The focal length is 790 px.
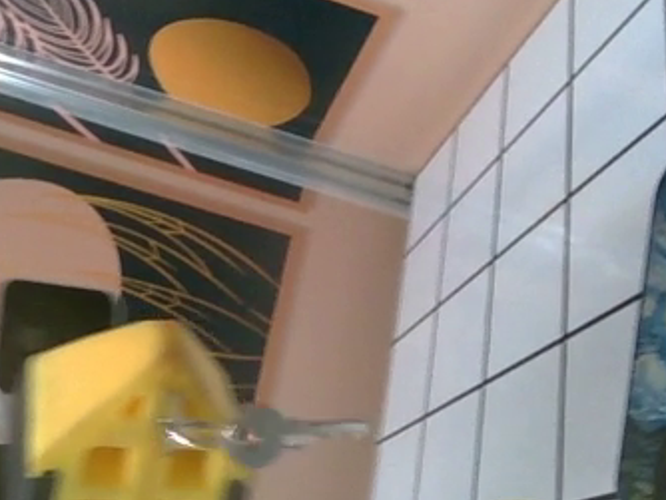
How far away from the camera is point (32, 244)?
80.3 cm

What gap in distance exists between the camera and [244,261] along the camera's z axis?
2.858 feet

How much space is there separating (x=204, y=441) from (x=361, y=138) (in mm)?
752

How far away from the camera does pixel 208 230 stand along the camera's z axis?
873mm

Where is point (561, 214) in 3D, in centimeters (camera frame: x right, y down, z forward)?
(14.8, -2.3, 53.4)

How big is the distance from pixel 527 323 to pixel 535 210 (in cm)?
8.8

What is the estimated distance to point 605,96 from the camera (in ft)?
1.72

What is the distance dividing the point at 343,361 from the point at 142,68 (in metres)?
0.39

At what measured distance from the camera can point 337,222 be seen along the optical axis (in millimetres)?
922

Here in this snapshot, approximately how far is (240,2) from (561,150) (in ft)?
1.15

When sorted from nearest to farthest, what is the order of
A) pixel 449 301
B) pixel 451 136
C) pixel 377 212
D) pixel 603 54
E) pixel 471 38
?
pixel 603 54 < pixel 449 301 < pixel 471 38 < pixel 451 136 < pixel 377 212

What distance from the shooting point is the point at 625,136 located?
48.5cm

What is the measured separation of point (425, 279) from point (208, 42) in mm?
326

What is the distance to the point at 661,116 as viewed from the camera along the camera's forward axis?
0.46 m

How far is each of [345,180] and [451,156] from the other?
17.5 cm

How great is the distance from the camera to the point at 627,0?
533 mm

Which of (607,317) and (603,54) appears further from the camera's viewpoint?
(603,54)

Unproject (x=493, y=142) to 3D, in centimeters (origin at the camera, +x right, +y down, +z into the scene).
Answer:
(13.4, -9.1, 68.8)

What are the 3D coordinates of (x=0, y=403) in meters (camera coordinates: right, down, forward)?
(-0.101, 0.047, 0.229)

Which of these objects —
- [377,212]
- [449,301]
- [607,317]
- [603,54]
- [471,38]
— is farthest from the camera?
[377,212]

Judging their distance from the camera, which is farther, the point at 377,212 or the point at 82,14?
the point at 377,212

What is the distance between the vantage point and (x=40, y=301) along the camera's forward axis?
0.838 ft
